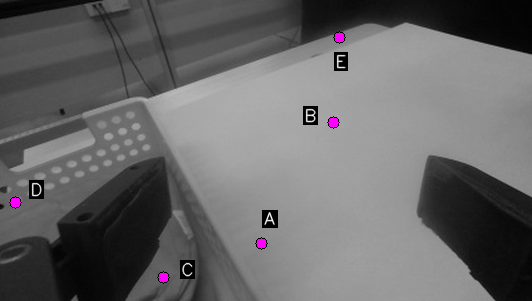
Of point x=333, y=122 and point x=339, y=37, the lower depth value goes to point x=333, y=122.
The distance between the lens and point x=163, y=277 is 0.218 meters.
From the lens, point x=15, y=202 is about 0.279 meters away.
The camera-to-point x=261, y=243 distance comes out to 0.253 meters.
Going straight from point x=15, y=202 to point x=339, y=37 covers 0.654 meters.
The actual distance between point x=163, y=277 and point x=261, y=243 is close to 0.087 meters.
